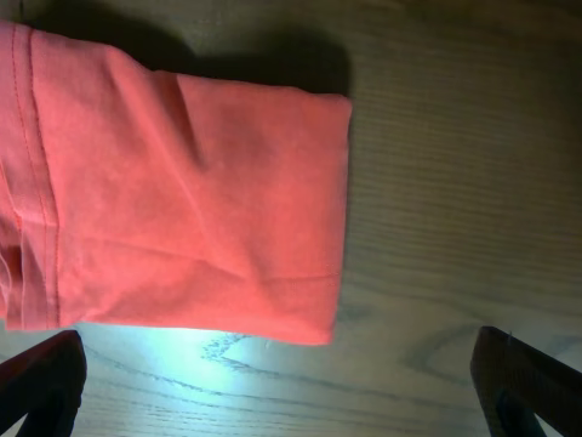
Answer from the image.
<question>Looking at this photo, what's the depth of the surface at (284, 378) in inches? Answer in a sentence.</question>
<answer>From where the picture was taken, the surface at (284, 378) is about 10.8 inches away.</answer>
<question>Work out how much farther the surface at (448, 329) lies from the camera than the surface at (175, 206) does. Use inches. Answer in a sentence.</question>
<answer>The surface at (448, 329) sits deeper in the scene than the surface at (175, 206), by 3.3 inches.</answer>
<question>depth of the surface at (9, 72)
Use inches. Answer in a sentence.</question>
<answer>The camera sees the surface at (9, 72) at a depth of 6.3 inches.</answer>
